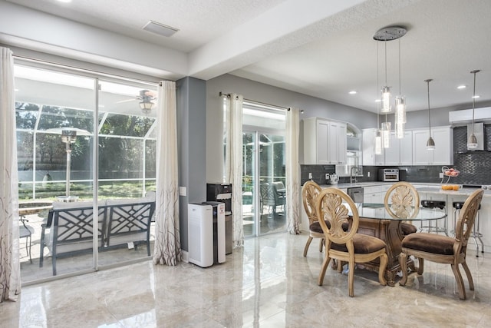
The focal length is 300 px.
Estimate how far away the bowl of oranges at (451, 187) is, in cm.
521.5
